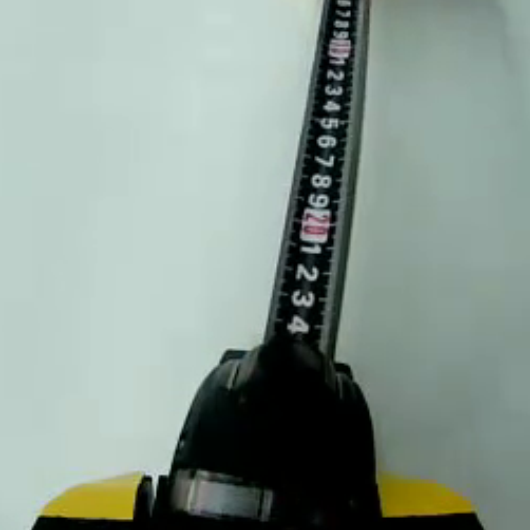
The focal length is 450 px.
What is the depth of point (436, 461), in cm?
15.4
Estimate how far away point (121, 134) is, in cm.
20.3
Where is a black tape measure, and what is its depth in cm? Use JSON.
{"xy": [309, 284], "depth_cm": 17.1}
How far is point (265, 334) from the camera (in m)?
0.171
